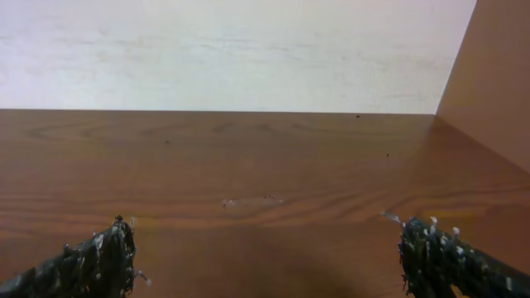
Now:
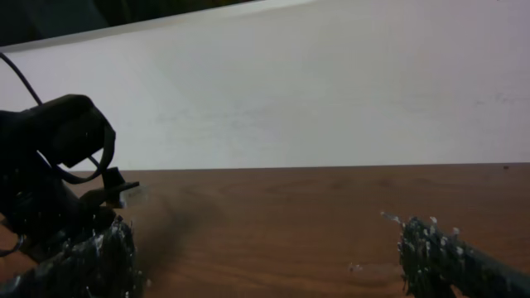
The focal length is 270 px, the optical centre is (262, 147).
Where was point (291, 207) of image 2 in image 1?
[168, 150]
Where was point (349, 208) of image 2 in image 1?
[229, 150]
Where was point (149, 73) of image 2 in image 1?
out of view
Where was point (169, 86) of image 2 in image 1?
out of view
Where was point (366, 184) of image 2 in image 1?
[247, 128]
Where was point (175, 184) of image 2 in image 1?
[18, 126]
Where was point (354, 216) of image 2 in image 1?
[232, 157]
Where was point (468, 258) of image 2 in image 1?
on the gripper
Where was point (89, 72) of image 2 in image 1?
out of view
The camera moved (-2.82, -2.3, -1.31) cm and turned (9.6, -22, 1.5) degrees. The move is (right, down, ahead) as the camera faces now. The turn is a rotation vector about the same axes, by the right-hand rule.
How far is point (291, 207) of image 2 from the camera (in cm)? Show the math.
In image 1: (168, 150)
Lens distortion: small
With the camera's turn undone = (168, 150) rotated by (-9.6, 22, -1.5) degrees = (276, 196)
Parallax in x = 276 - 291 = -15 px
Pixels from centre = 276 - 262 = 14 px
Depth = (focal length * move right - pixels from centre * move ahead) / parallax = (270 * (-2.82) - 14 * (-1.31)) / (-15) = (-761.4 - (-18.34)) / (-15) = -743.06 / (-15) = 49.5 cm
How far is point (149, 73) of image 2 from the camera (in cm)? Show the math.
In image 1: out of view, so can't triangulate
Depth: about 64.0 cm
